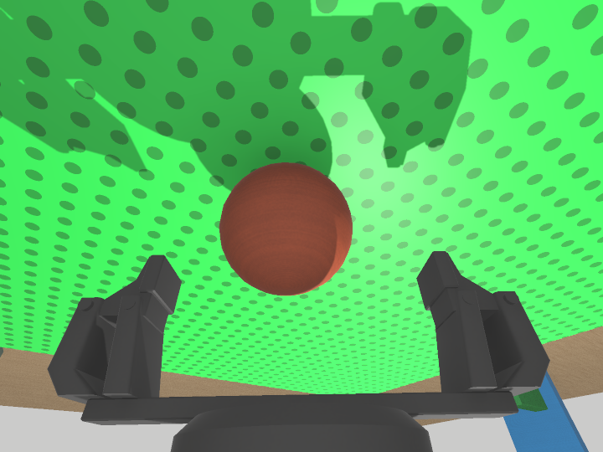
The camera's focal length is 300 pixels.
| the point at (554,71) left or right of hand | right |
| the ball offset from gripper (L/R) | 0.4 cm to the left |
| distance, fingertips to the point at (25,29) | 12.4 cm |
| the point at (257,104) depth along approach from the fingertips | 4.5 cm |
